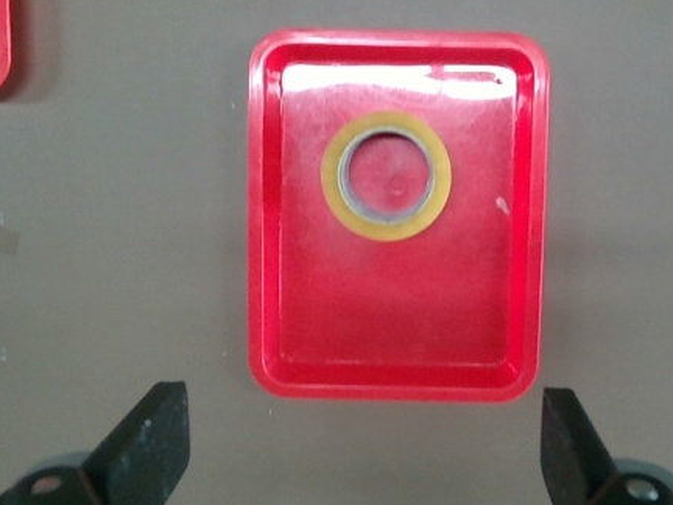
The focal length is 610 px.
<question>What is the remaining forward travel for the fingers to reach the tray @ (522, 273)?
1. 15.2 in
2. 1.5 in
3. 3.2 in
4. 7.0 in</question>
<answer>1</answer>
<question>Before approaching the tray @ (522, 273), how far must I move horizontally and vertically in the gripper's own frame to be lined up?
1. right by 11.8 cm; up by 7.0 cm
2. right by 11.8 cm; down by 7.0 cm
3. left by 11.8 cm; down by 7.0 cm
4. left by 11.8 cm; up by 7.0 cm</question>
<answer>2</answer>
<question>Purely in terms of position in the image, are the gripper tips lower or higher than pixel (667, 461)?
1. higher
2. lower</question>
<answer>1</answer>
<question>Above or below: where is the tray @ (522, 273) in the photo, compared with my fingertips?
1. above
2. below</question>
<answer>1</answer>
